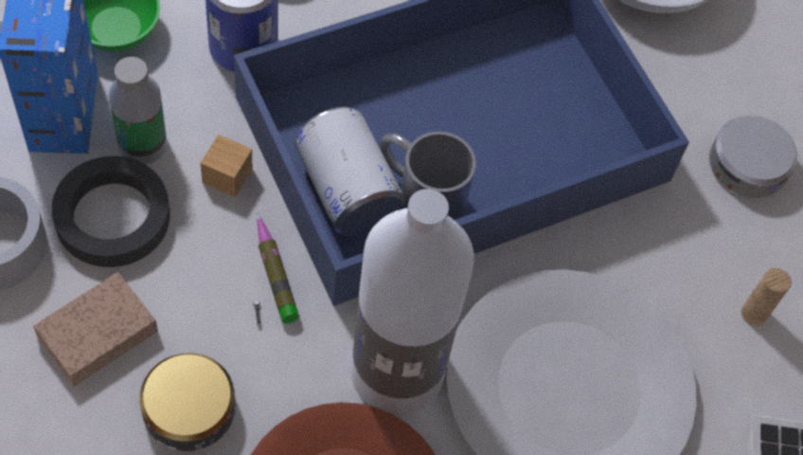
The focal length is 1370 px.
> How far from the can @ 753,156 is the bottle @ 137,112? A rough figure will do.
2 feet
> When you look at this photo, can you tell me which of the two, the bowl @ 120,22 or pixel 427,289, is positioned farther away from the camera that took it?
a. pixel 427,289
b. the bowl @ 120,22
b. the bowl @ 120,22
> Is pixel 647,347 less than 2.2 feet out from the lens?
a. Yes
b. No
b. No
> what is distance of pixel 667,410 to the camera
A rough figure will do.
4 feet
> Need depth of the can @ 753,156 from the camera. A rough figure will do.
5 feet
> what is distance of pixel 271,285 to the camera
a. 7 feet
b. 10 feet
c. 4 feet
c. 4 feet
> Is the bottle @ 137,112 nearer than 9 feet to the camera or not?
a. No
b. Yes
b. Yes
